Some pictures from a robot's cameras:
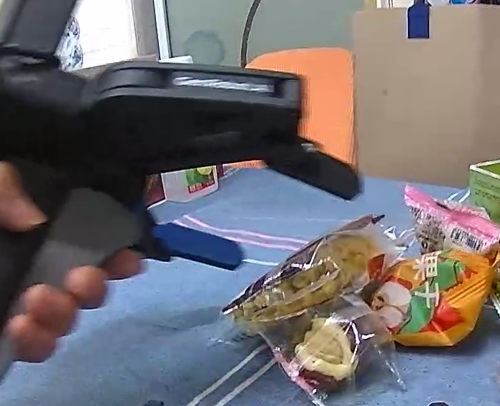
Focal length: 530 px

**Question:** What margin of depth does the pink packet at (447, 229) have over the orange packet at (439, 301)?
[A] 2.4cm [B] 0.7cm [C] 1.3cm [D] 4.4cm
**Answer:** D

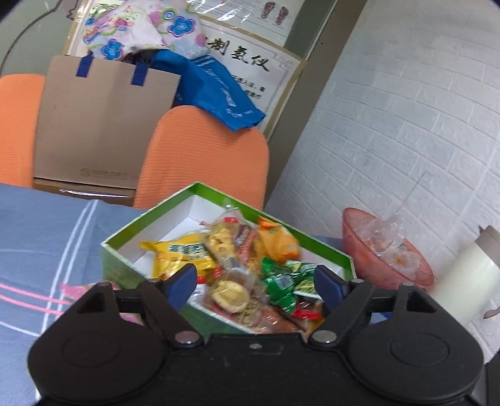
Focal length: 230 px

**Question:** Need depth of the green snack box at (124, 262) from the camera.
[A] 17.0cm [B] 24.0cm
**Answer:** A

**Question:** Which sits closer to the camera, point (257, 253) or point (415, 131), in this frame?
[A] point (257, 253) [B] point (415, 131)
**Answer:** A

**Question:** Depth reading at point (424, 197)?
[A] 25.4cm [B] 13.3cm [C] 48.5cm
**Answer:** C

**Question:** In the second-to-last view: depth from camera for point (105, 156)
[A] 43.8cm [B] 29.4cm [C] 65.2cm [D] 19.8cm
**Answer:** D

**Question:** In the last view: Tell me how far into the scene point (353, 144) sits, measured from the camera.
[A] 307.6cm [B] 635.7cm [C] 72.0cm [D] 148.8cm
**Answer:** C

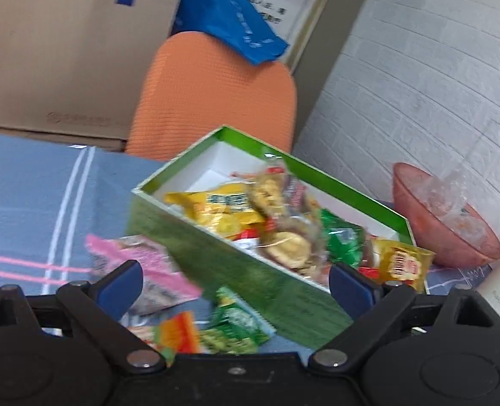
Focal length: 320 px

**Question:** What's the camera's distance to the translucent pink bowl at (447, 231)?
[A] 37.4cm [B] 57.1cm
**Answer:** A

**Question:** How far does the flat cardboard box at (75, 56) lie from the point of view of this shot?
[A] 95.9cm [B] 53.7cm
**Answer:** B

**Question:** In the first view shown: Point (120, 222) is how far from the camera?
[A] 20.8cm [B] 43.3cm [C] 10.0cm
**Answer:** A

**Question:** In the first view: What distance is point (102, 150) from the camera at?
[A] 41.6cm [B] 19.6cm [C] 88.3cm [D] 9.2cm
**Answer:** B

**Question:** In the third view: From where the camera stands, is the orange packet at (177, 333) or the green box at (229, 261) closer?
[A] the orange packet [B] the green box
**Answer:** A

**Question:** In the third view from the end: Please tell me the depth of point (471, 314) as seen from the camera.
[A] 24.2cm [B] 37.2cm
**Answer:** A

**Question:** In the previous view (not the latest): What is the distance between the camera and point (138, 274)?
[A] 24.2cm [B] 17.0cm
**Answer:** B

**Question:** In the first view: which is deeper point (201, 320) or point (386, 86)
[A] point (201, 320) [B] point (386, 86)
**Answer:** B

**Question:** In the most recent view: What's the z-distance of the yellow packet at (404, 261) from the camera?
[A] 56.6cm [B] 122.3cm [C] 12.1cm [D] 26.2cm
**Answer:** D

